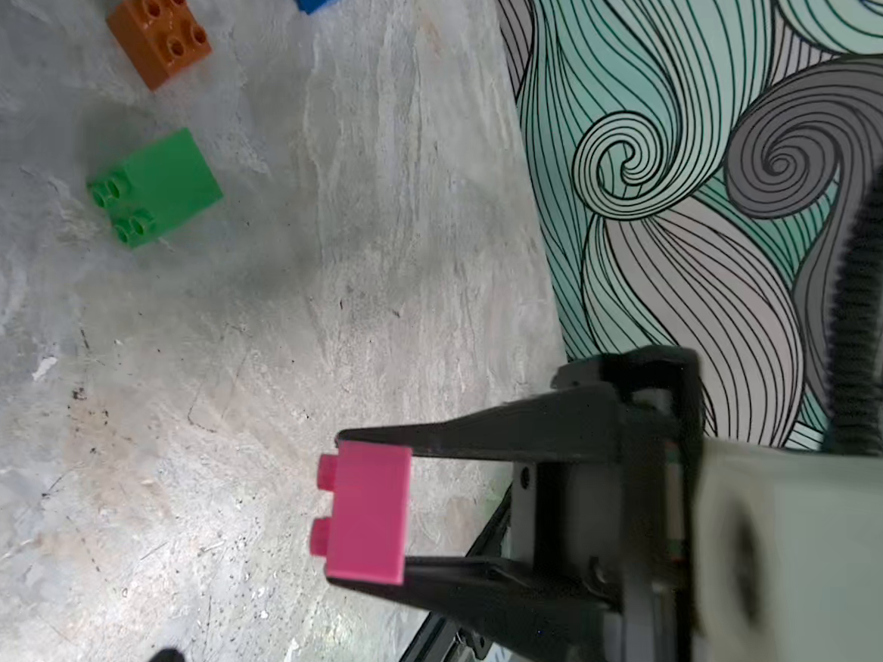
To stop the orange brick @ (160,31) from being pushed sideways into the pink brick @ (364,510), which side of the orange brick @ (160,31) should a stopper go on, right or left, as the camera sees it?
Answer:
Right
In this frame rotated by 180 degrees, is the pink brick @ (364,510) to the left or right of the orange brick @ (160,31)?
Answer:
Left
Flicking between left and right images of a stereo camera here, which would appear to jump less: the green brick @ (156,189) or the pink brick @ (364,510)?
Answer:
The green brick
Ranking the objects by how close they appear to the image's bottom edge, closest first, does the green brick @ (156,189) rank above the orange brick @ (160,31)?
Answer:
Yes
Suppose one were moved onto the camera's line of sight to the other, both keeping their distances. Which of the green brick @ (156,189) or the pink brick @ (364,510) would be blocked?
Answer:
The green brick
